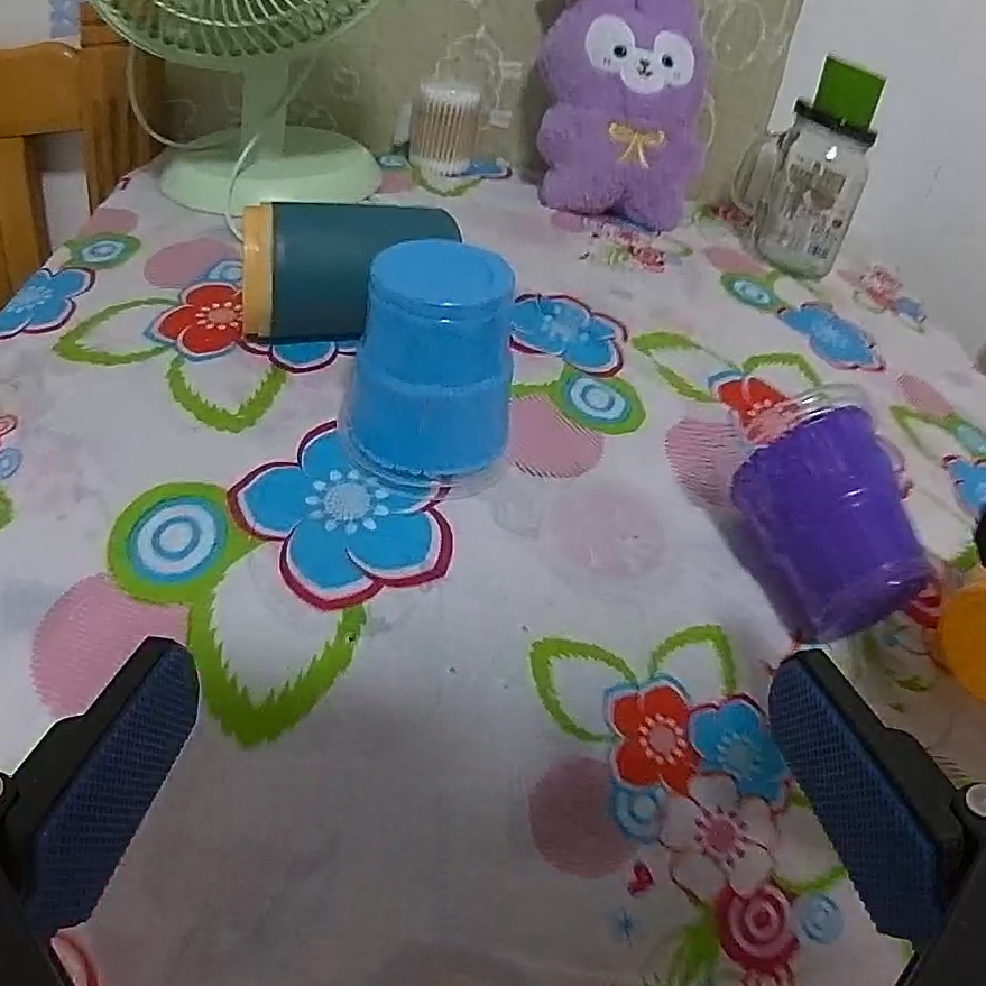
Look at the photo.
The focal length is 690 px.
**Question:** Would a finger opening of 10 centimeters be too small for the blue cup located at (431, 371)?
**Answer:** no

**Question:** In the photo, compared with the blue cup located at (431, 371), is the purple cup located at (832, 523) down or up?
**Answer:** down

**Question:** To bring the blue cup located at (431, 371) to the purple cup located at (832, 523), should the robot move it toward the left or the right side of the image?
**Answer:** right

